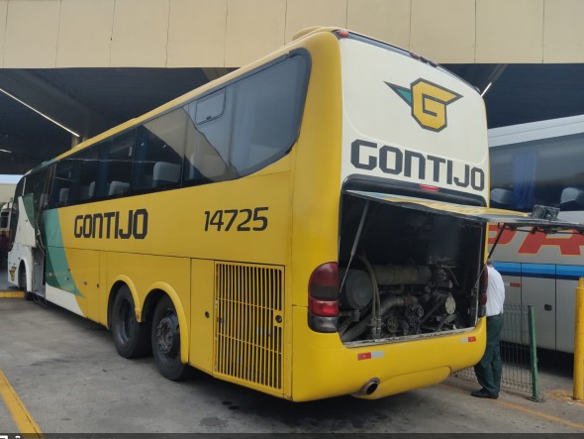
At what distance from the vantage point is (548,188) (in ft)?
22.2

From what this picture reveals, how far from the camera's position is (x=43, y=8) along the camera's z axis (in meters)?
12.4

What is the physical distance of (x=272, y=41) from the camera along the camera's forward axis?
11669mm

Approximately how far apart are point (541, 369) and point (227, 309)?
5219mm

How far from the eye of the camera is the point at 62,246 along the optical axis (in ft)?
30.3

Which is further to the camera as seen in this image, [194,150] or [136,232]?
[136,232]

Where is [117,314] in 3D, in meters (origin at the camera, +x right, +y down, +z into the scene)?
(-2.60, 1.41, 7.04)

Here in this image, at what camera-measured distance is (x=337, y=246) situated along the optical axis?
3834 mm

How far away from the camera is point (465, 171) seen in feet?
16.0

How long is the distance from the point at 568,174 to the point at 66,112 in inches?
664

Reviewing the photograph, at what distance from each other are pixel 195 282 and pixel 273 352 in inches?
57.2

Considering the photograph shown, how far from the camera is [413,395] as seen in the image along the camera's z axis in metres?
5.54

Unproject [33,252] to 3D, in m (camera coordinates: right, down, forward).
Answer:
(-6.16, 0.78, 11.28)

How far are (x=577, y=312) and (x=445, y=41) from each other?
7.30 m

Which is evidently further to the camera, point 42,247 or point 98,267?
point 42,247

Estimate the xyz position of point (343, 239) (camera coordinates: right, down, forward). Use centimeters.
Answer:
(48, 19, 445)

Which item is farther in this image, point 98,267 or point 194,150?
point 98,267

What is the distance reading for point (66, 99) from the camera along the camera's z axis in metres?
16.5

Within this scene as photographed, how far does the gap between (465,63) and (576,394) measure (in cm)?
763

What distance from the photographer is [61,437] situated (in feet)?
13.4

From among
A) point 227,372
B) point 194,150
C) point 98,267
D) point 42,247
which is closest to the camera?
point 227,372

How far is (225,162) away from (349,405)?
2889 mm

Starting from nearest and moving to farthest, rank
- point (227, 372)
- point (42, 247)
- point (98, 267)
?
point (227, 372)
point (98, 267)
point (42, 247)
